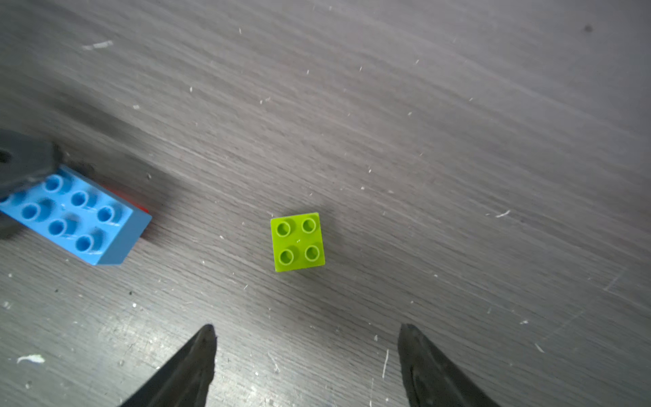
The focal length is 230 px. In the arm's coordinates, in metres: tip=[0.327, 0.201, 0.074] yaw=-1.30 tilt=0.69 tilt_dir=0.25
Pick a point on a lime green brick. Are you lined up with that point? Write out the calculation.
Lime green brick: pixel (297, 241)
Where the gripper would land if lowered straight down: (315, 307)
Gap right in the picture ≈ -0.011 m
Gap up in the picture ≈ 0.039 m
Picture right, in the arm's axes = (cos(yaw), sin(yaw)) = (cos(-1.30), sin(-1.30)) = (0.267, -0.964)
Picture up, in the arm's axes = (-sin(yaw), cos(yaw)) = (0.964, 0.267)
Move = gap right · picture right + gap up · picture up = -0.011 · (0.267, -0.964) + 0.039 · (0.964, 0.267) = (0.035, 0.021) m
Goal = tip + move = (0.327, 0.201) + (0.035, 0.021) = (0.362, 0.222) m
Length of the move = √(0.035² + 0.021²) = 0.041 m
Lined up (within 0.02 m)? 0.041 ≥ 0.02, so no
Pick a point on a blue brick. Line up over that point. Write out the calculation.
Blue brick: pixel (75, 214)
Where the gripper would land if lowered straight down: (315, 307)
Gap right in the picture ≈ -0.133 m
Gap up in the picture ≈ 0.051 m
Picture right, in the arm's axes = (cos(yaw), sin(yaw)) = (cos(-1.30), sin(-1.30)) = (0.267, -0.964)
Picture up, in the arm's axes = (-sin(yaw), cos(yaw)) = (0.964, 0.267)
Move = gap right · picture right + gap up · picture up = -0.133 · (0.267, -0.964) + 0.051 · (0.964, 0.267) = (0.014, 0.142) m
Goal = tip + move = (0.327, 0.201) + (0.014, 0.142) = (0.341, 0.343) m
Length of the move = √(0.014² + 0.142²) = 0.143 m
Lined up before moving (within 0.02 m)? 0.143 ≥ 0.02, so no
